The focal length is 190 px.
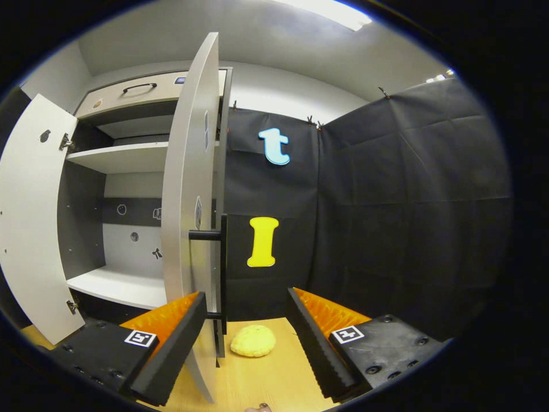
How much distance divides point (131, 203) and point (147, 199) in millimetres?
72

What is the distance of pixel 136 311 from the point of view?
0.491m

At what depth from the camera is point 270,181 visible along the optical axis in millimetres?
1025

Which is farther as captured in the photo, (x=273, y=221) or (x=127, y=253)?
(x=273, y=221)

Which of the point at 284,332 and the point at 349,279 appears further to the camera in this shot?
the point at 349,279

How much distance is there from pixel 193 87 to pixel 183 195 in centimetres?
10.7

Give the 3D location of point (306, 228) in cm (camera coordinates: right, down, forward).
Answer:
(19.3, 14.7, 107.7)

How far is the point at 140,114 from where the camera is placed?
1.251ft

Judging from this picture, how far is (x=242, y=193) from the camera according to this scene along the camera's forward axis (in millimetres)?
970

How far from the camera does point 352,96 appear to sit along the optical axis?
5.042 feet

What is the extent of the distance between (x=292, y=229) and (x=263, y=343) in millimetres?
708

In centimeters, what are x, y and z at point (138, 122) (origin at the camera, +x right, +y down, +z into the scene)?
(-44.5, -33.5, 43.3)

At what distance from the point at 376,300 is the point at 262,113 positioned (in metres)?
1.356

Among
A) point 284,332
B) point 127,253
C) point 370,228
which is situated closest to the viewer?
point 127,253

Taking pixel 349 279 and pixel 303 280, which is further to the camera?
pixel 303 280

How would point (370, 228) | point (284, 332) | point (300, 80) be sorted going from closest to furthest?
1. point (284, 332)
2. point (370, 228)
3. point (300, 80)

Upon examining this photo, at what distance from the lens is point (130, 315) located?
44.7cm

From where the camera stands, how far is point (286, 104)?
1.212 m

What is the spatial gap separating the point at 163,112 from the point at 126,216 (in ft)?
1.463

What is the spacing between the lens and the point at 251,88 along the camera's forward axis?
1.147 meters

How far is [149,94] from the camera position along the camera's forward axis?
1.089 ft

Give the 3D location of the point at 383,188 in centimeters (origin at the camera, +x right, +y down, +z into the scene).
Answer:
(52.7, -9.5, 76.3)

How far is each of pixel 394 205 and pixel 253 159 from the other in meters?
0.784
